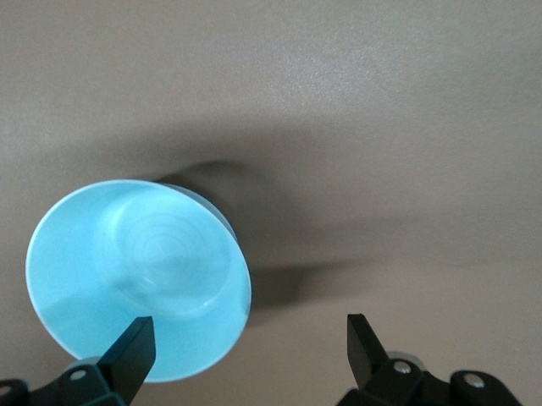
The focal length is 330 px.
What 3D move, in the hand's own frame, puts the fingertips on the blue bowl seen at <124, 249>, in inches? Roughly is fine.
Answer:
Left: 3 in, up: 1 in and forward: 2 in.
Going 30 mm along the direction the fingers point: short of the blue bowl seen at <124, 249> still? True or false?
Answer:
True.
